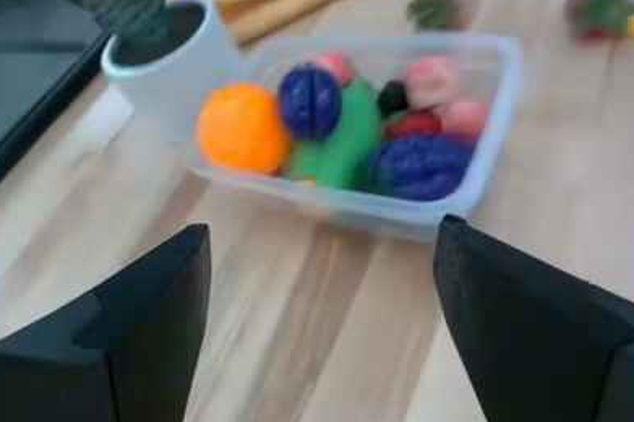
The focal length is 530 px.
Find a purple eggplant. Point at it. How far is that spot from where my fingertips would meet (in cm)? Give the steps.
Where the fingertips would meet: at (318, 245), depth ≈ 11.0 cm
Purple eggplant: at (308, 88), depth ≈ 26.7 cm
Ahead = object depth - fingertip depth = 26.7 - 11.0 = 15.7 cm
Right of the fingertips ≈ 1.0 cm
Down from the fingertips ≈ -5.2 cm
Distance = √(ahead² + right² + down²) = √(15.7² + 1.0² + (-5.2)²) = 16.6 cm
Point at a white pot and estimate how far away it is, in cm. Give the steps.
Pixel: (164, 85)
Edge pixels: (131, 103), (227, 31)
Apparent span = √((227 - 131)² + (103 - 31)²) = 120 px
Actual span ≈ 8.7 cm
Depth = focal length × actual span / apparent span = 530 × 8.7 / 120 = 38.4 cm
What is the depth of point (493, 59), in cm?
27.7
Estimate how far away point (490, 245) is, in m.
0.09
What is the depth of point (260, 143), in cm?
28.7
